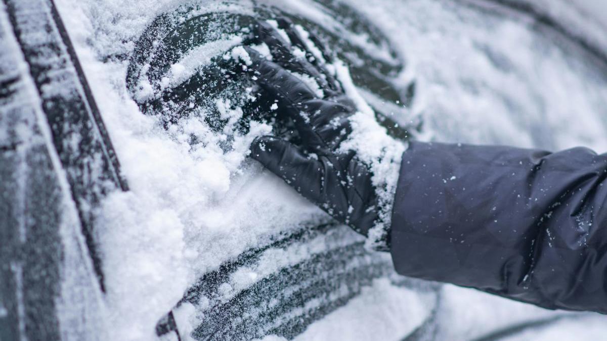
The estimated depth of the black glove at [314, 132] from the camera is 43.2 centimeters.
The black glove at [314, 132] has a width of 9.4 centimeters.
